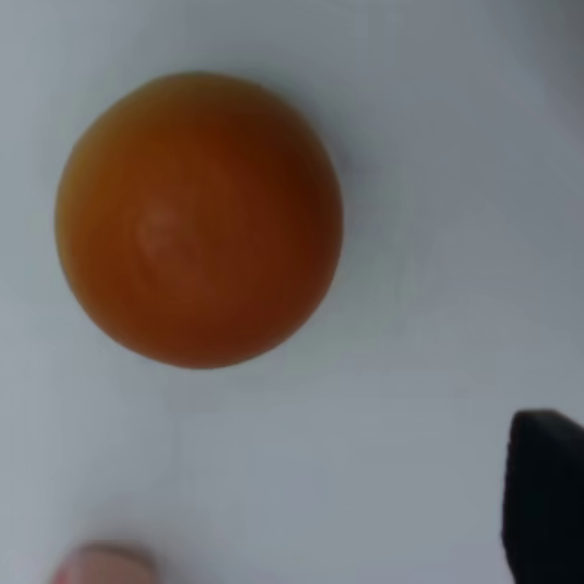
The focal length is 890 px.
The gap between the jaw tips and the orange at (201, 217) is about 6.9 centimeters.
